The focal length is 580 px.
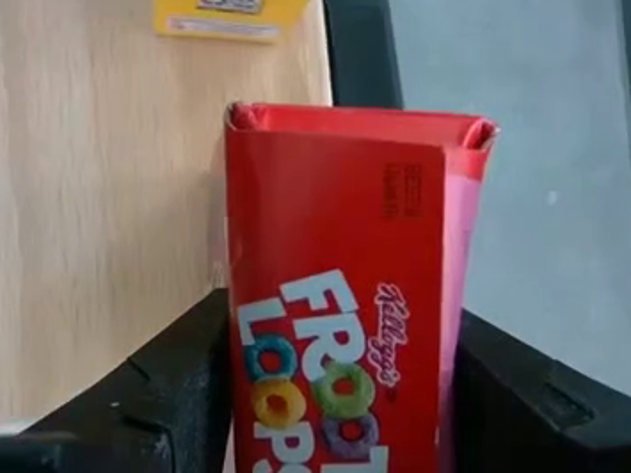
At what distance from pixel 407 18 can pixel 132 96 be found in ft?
3.803

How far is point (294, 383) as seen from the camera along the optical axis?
0.078 m

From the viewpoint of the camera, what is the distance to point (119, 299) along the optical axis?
188 millimetres

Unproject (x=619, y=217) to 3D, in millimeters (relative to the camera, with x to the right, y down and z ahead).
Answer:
(708, -45, 1391)

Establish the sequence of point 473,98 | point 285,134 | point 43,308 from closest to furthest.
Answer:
1. point 285,134
2. point 43,308
3. point 473,98

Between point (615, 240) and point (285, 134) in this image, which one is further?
point (615, 240)

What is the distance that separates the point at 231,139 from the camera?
76 mm

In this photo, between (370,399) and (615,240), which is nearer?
(370,399)

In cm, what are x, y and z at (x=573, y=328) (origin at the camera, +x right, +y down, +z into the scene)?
(58.8, 20.9, 136.4)

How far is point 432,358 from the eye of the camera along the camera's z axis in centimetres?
7.7

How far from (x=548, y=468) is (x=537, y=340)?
137.6 centimetres

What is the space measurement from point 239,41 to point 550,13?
1.340m

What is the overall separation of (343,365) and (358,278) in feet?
0.039

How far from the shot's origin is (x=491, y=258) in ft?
4.258

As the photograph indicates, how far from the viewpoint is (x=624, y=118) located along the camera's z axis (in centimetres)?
138.9

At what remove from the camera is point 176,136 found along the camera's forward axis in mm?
191

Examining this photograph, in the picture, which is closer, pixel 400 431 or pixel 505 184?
pixel 400 431

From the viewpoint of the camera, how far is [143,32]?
0.186m

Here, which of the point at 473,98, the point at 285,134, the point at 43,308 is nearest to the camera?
the point at 285,134

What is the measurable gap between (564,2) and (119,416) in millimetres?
1515

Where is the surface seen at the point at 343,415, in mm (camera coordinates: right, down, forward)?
(4, 24, 78)

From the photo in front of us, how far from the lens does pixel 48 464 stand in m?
0.035

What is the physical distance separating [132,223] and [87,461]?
0.155 metres
